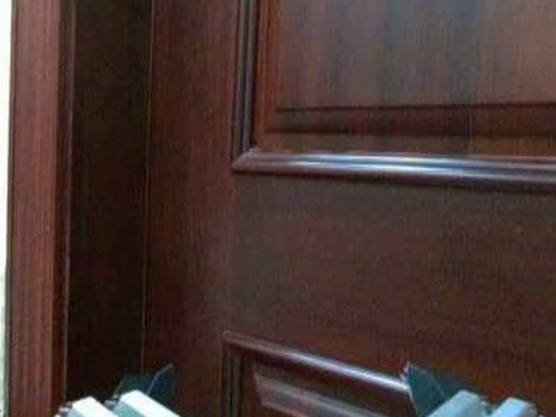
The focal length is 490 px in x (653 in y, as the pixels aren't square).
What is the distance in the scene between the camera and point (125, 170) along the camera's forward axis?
0.52 m

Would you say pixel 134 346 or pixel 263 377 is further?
pixel 134 346

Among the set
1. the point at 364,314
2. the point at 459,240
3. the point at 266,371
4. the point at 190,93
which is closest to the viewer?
the point at 459,240

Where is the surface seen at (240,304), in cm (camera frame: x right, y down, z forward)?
(-3.9, 7.3, 49.0)

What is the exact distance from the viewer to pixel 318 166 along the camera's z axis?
44.4cm

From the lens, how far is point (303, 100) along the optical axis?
0.46 m

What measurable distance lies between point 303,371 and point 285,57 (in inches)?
8.79

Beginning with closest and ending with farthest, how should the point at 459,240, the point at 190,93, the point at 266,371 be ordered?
the point at 459,240, the point at 266,371, the point at 190,93

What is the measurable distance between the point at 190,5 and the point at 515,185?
1.147ft

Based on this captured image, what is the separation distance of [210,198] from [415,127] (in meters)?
0.22

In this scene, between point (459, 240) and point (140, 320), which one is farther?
point (140, 320)

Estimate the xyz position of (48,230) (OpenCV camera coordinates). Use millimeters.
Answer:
(-224, 16, 463)

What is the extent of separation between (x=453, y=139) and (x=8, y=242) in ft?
1.40

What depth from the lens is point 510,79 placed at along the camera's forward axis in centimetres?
36.7

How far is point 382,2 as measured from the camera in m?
0.42

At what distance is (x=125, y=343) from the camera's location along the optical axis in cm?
53.0

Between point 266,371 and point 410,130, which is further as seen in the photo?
point 266,371

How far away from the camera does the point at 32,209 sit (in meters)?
0.47

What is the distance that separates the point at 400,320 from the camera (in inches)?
16.04

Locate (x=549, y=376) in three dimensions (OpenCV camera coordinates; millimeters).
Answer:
(194, 90, 352)

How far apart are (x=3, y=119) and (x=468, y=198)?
0.48m

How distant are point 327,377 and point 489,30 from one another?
0.832 ft

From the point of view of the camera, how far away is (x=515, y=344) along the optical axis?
1.193 feet
